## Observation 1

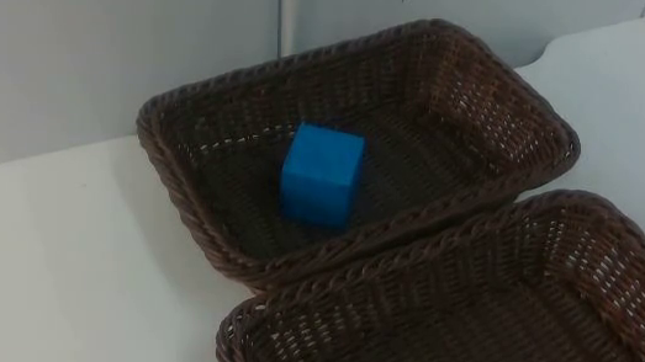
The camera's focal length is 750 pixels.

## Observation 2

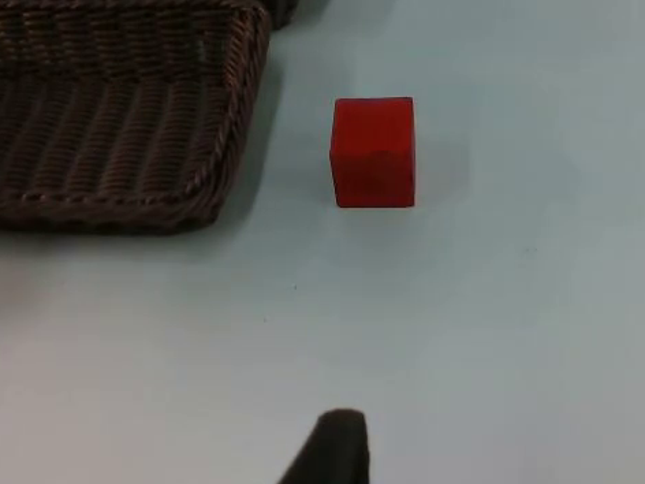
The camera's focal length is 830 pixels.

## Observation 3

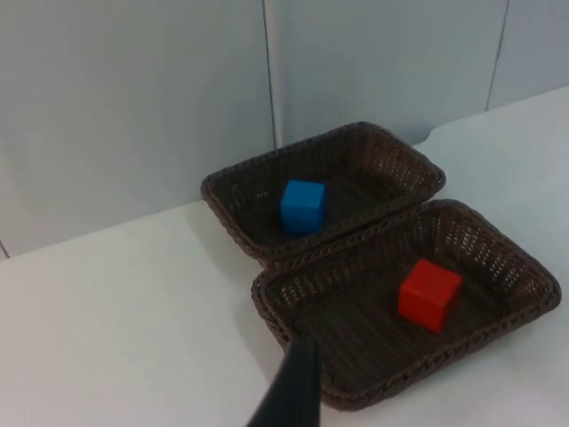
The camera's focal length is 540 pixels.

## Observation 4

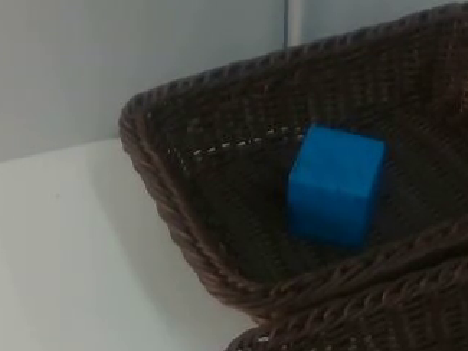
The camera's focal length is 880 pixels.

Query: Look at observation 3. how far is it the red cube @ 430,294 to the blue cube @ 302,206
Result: 7.7 in
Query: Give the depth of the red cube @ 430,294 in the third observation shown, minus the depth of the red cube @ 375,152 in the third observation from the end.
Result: 3.6 in
